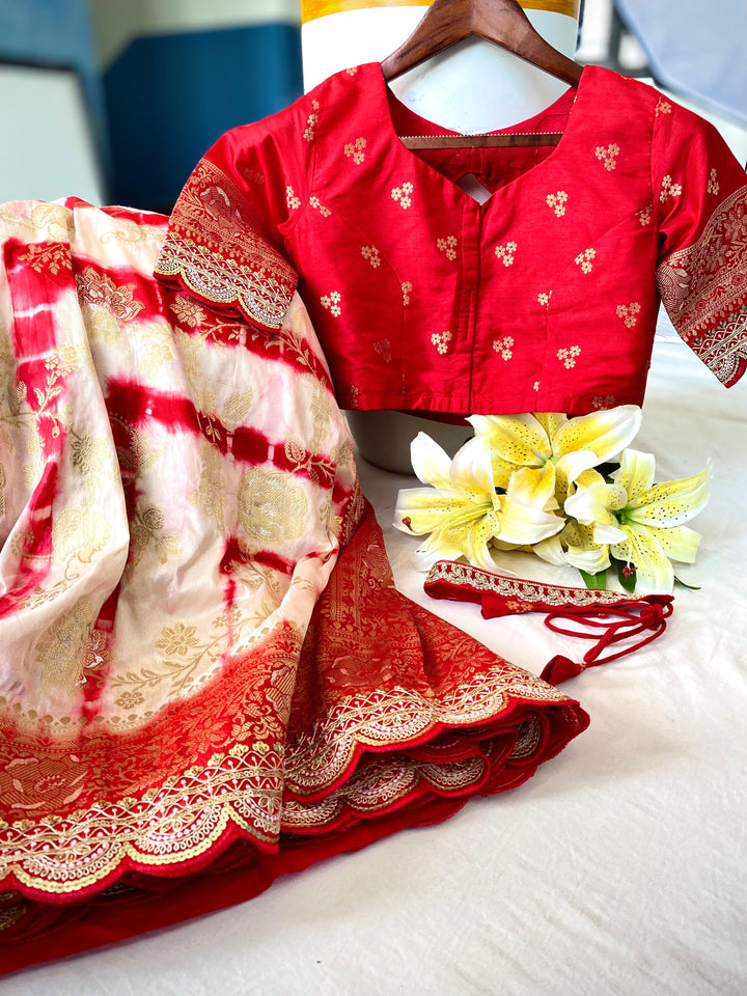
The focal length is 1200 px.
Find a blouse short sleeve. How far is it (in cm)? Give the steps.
Pixel: (242, 219)
Edges: (213, 306), (298, 101)
Apparent size = sqrt((298 - 213)**2 + (306 - 101)**2) = 222 px
Actual size ~ 22.8 cm
Depth = focal length * actual size / apparent size = 1200 * 22.8 / 222 = 123.2 cm
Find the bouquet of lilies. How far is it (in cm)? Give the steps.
Pixel: (553, 498)
Edges: (400, 492), (696, 514)
Apparent size = sqrt((696 - 400)**2 + (514 - 492)**2) = 297 px
Actual size ~ 29.9 cm
Depth = focal length * actual size / apparent size = 1200 * 29.9 / 297 = 120.8 cm
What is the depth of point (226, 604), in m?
1.09
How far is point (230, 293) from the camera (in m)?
1.18
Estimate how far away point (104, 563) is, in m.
1.06
